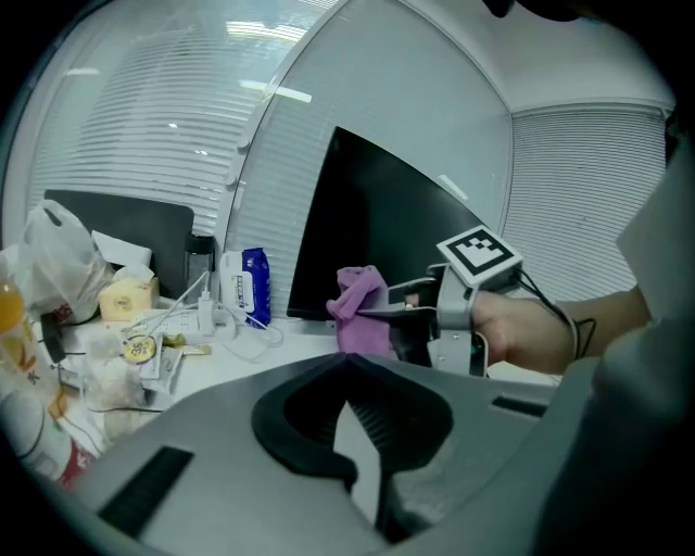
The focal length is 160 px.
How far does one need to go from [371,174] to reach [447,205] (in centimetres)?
23.3

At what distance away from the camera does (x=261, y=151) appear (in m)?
0.327

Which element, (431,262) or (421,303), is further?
(431,262)

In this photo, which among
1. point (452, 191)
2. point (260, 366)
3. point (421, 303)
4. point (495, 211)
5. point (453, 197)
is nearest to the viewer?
point (421, 303)

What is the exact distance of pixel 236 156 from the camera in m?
0.293

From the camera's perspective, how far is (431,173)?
1.725 feet

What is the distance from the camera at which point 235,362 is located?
254mm

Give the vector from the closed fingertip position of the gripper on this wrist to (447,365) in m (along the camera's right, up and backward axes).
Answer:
(0.079, -0.025, -0.011)

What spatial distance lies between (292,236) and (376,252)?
0.781 ft

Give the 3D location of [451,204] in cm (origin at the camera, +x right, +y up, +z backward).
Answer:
(27.4, 19.2, -37.5)

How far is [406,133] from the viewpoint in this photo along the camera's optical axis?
0.445 meters

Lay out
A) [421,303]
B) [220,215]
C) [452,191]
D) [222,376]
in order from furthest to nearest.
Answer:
[452,191] > [220,215] > [222,376] > [421,303]

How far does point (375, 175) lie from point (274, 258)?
12.82 inches

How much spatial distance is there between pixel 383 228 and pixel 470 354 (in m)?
0.268

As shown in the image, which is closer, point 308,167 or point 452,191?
point 308,167

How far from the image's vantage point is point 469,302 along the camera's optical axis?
0.385ft

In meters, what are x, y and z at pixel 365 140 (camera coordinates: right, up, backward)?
(0.033, 0.260, -0.260)

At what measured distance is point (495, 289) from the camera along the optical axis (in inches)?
5.52

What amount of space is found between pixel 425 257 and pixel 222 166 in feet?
1.792

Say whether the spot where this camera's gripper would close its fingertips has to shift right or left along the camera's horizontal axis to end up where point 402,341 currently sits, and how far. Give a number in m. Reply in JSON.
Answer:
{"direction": "right", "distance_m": 0.058}

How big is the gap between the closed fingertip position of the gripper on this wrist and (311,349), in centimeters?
31.0

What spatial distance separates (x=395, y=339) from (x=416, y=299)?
6.2 cm

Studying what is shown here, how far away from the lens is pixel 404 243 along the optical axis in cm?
35.1

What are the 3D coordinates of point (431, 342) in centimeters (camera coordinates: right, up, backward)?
(8.0, -6.4, -14.1)

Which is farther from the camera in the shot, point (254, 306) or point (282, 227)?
point (282, 227)

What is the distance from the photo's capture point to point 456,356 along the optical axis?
0.119 m

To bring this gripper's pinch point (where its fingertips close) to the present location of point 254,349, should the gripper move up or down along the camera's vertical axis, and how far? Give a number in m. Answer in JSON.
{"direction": "down", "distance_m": 0.103}
